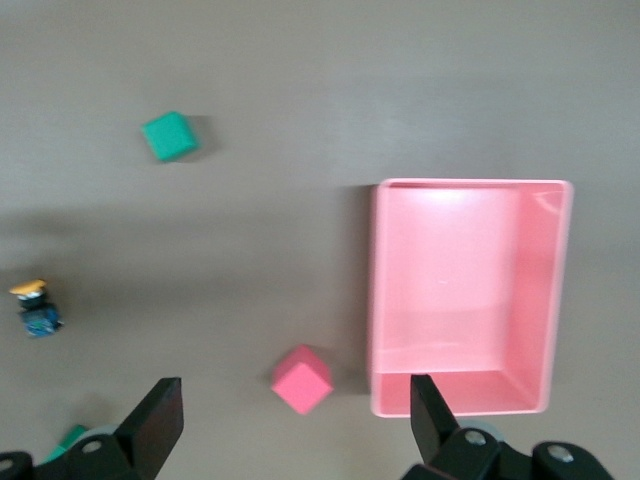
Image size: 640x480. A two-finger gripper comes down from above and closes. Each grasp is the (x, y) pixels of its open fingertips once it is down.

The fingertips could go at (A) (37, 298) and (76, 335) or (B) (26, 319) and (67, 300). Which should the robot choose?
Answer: B

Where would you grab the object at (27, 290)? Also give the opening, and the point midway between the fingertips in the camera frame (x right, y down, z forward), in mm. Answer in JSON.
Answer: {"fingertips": [[51, 340], [62, 293]], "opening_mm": 77, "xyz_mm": [-395, 113, 571]}

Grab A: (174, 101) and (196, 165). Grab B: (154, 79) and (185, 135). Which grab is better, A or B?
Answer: A

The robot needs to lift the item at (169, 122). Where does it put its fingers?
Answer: [[160, 110], [193, 163]]

